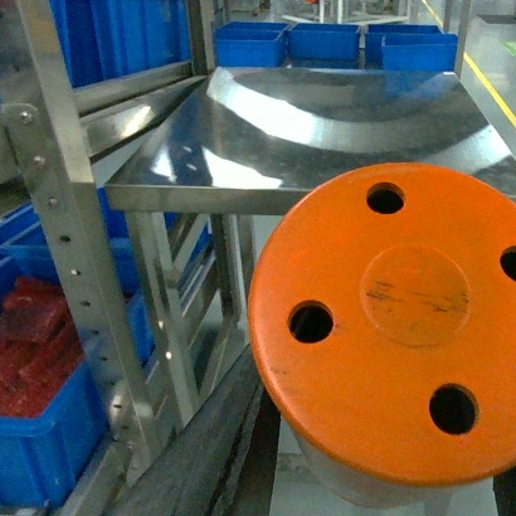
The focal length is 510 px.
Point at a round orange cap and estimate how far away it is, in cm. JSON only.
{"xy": [418, 315], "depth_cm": 6.5}
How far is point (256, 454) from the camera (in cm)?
7.0
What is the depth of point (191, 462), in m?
0.06
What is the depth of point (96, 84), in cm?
71.6
